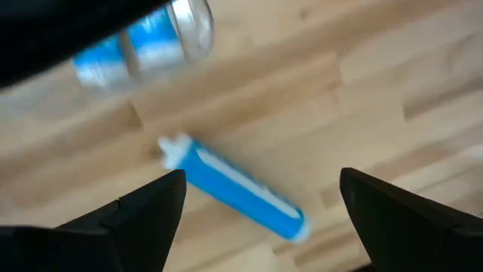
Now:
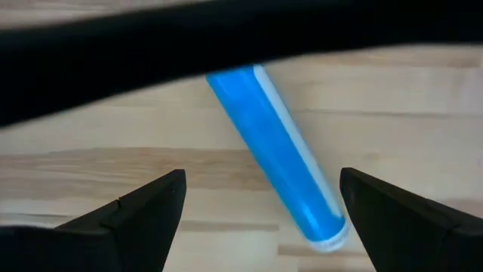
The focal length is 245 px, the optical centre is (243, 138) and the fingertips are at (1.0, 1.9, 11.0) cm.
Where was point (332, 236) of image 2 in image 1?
[299, 230]
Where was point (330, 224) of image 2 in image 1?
[294, 223]
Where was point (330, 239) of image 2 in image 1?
[299, 232]
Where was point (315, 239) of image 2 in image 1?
[290, 236]
